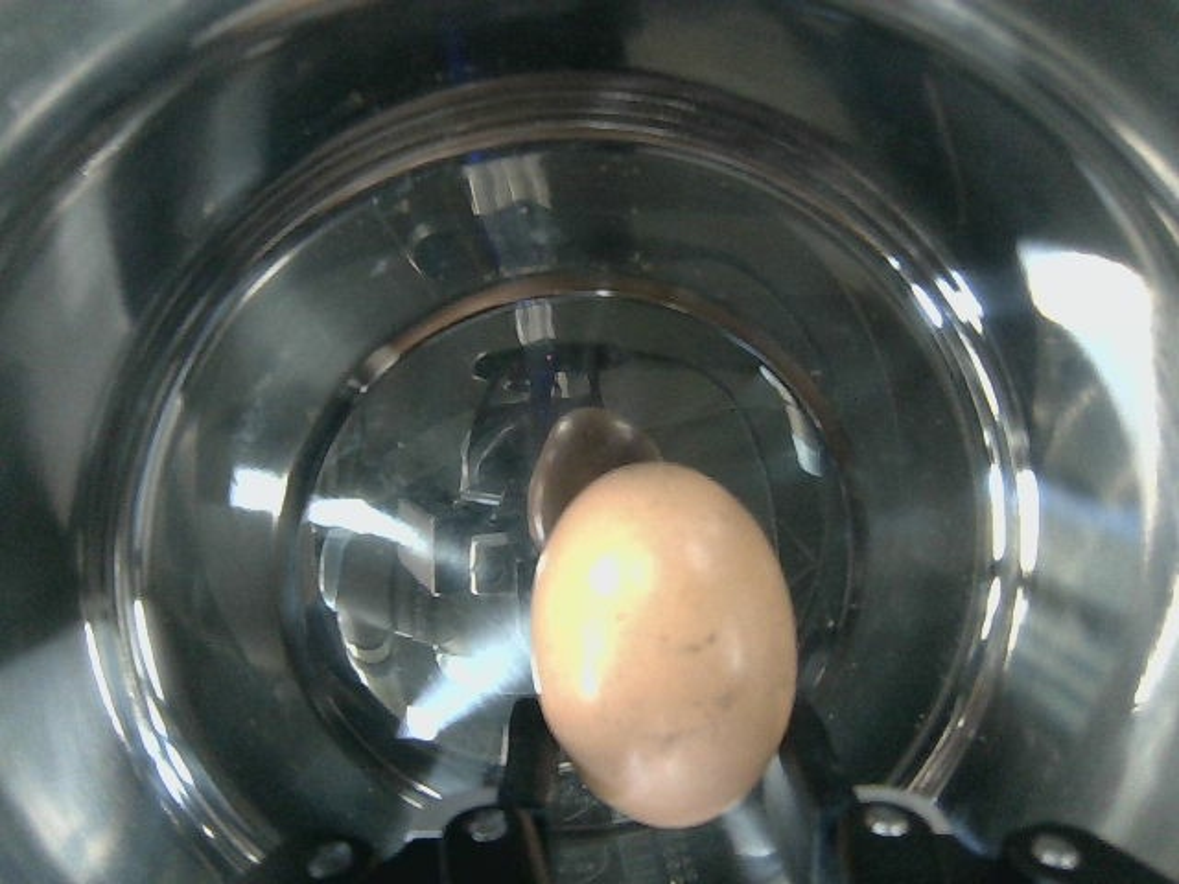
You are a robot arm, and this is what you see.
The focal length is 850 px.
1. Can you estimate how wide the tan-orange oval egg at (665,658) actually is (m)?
It measures about 0.044 m.
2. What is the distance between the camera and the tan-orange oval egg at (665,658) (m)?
0.127 m.
